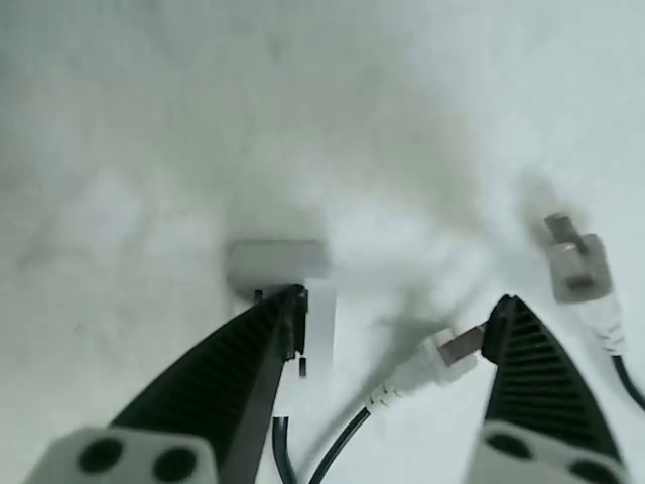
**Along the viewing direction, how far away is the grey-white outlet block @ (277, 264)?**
12.4 cm.

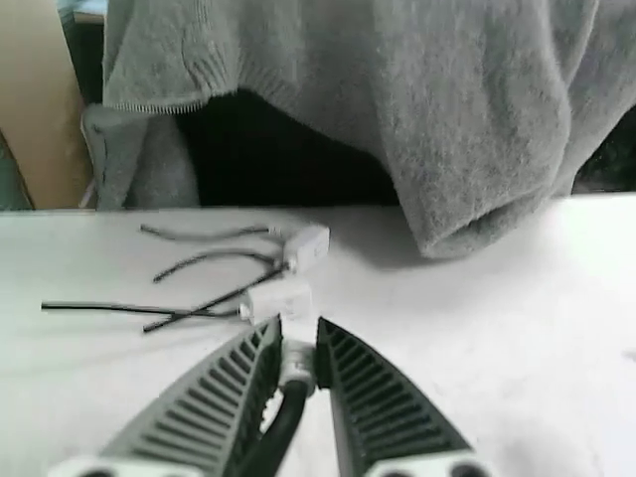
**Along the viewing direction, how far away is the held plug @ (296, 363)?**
12.1 cm.

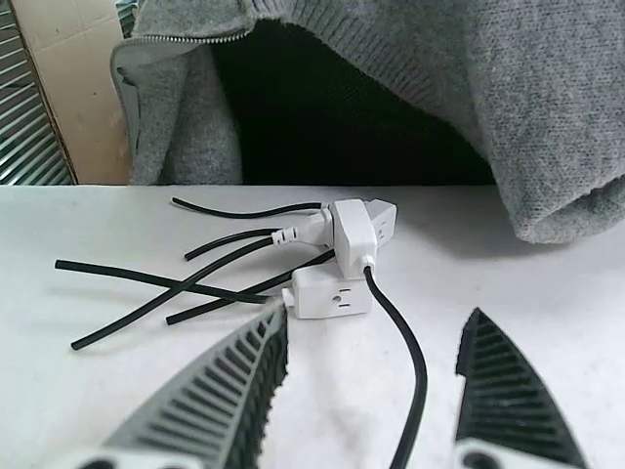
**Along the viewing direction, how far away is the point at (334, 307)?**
26.7 cm.

